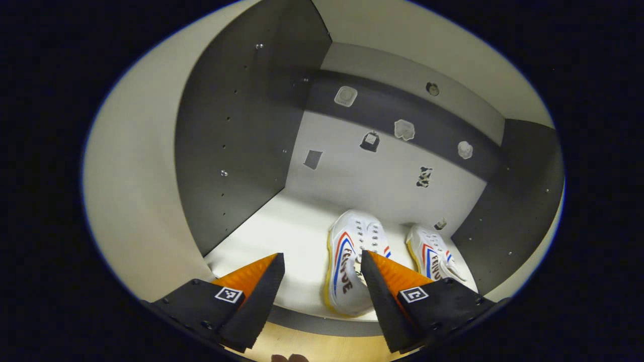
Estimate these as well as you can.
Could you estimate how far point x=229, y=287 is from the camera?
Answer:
About 0.069 m from the camera.
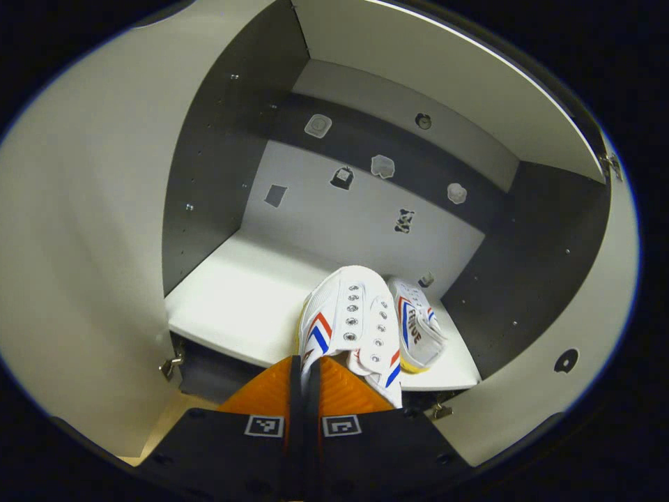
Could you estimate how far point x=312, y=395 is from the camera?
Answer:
About 0.088 m from the camera.
